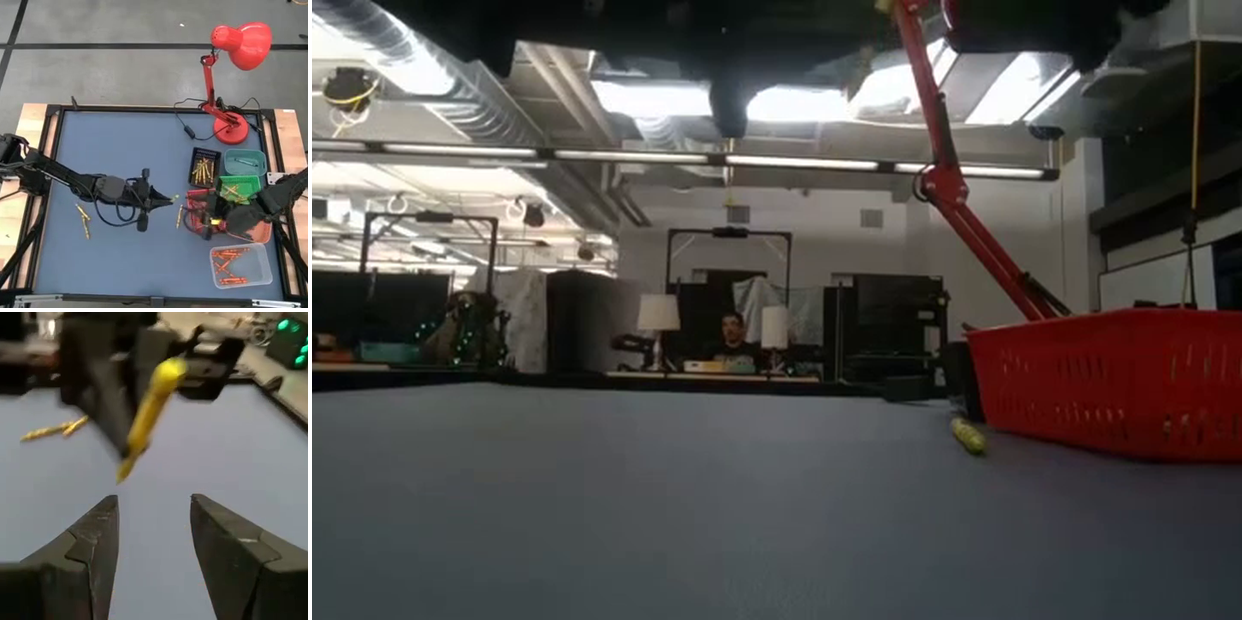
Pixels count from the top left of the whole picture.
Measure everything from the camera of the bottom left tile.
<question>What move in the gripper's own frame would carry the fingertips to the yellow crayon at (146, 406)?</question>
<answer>0.1 inches to the left; 1.5 inches up; 0.9 inches forward</answer>
